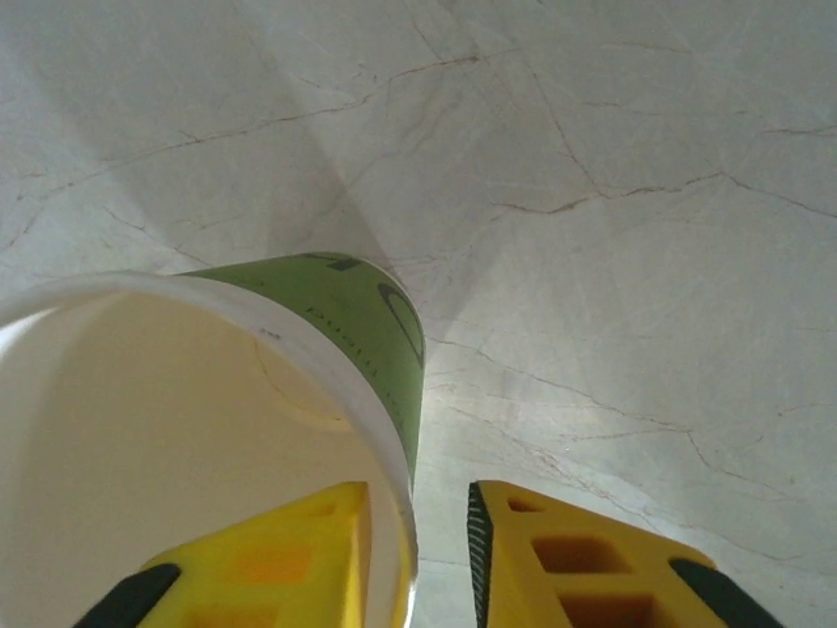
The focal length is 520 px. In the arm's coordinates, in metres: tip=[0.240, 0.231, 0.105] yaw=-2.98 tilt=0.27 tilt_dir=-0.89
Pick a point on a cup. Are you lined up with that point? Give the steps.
Cup: at (347, 315)
Spot straight below the gripper: (420, 509)
Gap right in the picture ≈ -0.015 m
Gap up in the picture ≈ 0.033 m
Picture right, in the arm's axes = (cos(yaw), sin(yaw)) = (cos(-2.98), sin(-2.98)) = (-0.987, -0.161)
Picture up, in the arm's axes = (-sin(yaw), cos(yaw)) = (0.161, -0.987)
Move = gap right × picture right + gap up × picture up = -0.015 × (-0.987, -0.161) + 0.033 × (0.161, -0.987) = (0.020, -0.030) m
Goal = tip + move = (0.240, 0.231) + (0.020, -0.030) = (0.260, 0.201) m
Length of the move = √(0.020² + (-0.030)²) = 0.036 m
Lined up (within 0.02 m)? 0.036 ≥ 0.02, so no
